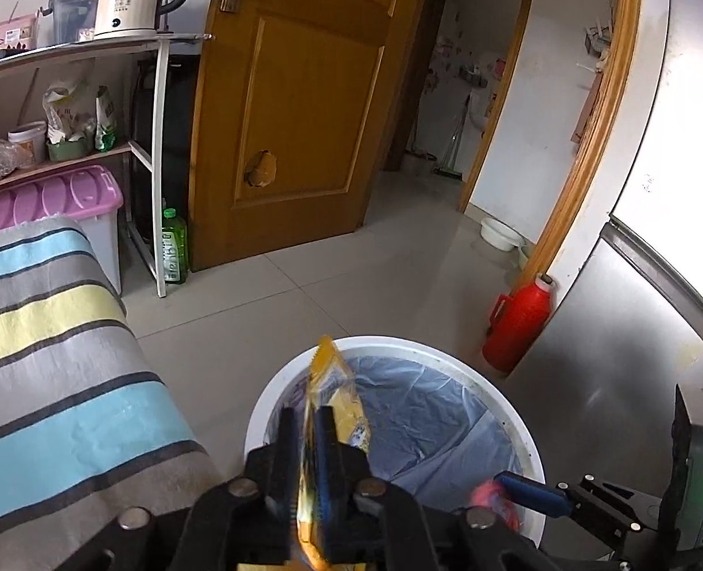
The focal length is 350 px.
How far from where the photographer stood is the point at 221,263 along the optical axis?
113.7cm

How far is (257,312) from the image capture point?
100.8 cm

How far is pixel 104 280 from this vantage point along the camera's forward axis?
23.2 cm

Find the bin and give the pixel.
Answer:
[267,397]

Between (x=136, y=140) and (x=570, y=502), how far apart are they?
120.7 cm

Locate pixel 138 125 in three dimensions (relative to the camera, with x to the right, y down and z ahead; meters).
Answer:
(-0.620, -0.512, 0.850)

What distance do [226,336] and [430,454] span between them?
0.692 metres

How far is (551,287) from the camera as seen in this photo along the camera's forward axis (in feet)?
2.984

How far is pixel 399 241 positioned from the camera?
168.2 cm

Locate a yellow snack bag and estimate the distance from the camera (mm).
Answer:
(337, 392), 154 mm

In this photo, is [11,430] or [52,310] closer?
[11,430]

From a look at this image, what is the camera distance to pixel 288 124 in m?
1.016

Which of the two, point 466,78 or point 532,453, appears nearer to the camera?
point 532,453

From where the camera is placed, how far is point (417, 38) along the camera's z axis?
2.190 metres

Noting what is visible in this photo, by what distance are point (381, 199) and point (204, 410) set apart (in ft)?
5.607

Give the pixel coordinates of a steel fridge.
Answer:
(652, 334)

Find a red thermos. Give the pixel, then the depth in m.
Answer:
(519, 321), 0.955 m

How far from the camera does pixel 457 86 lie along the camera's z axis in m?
2.959

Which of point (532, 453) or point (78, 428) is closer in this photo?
point (78, 428)

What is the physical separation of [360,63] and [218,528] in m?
1.298

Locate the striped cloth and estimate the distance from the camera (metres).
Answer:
[21, 334], 0.152 metres

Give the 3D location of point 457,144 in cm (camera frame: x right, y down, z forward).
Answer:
(113.4, -148.9, 339.4)

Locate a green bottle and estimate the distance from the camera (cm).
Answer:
(175, 247), 92.2 cm
